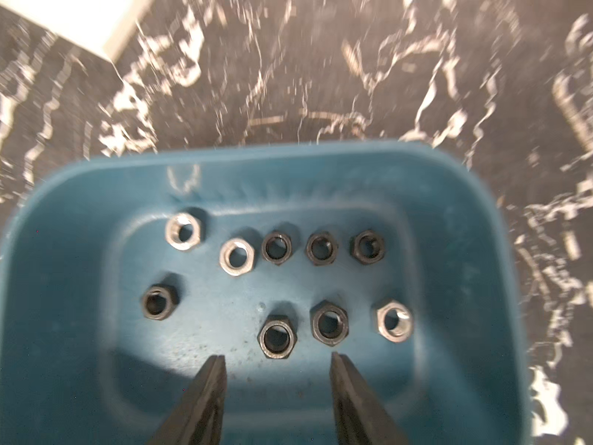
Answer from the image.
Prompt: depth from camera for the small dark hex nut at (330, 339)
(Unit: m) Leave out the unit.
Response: 0.162

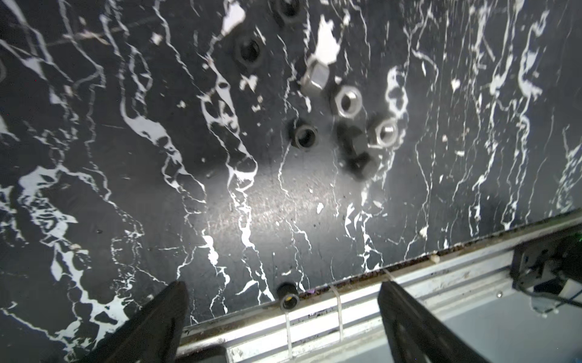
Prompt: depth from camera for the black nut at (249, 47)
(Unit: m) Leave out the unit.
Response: 0.152

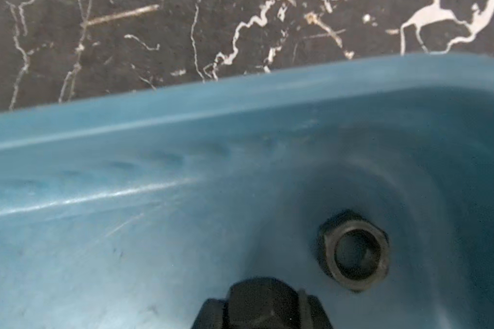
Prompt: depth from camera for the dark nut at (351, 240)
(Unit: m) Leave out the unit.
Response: 0.110

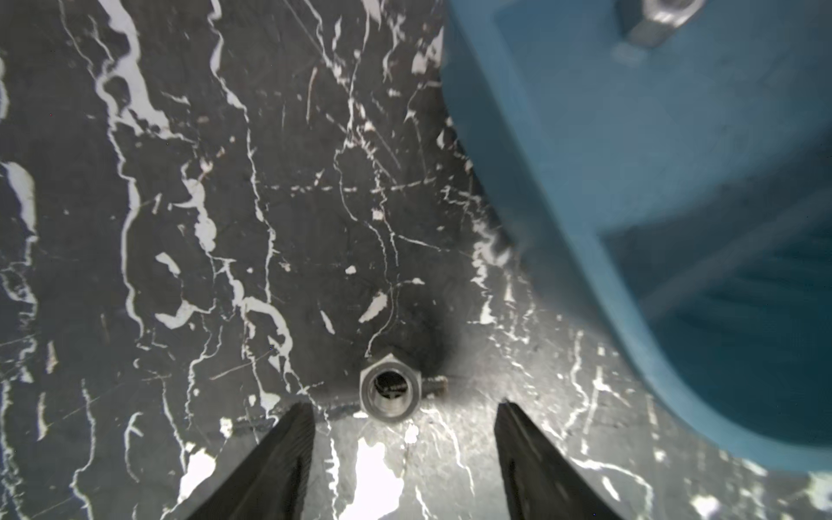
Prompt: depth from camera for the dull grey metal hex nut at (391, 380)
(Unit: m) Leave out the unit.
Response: 0.121

